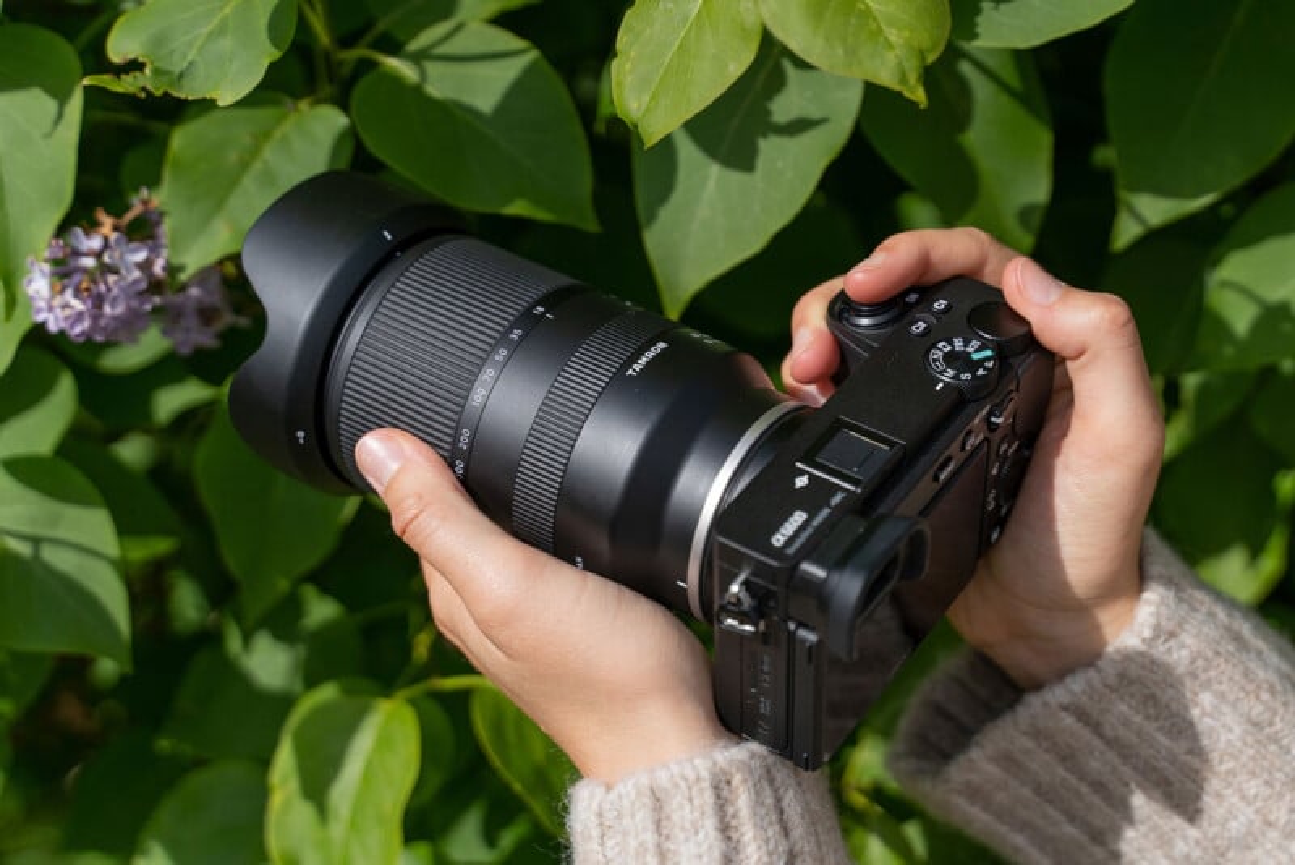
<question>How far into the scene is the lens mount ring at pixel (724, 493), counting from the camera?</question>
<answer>653 mm</answer>
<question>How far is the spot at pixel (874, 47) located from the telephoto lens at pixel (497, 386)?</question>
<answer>145 mm</answer>
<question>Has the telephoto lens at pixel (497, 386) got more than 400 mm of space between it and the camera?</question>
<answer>yes</answer>
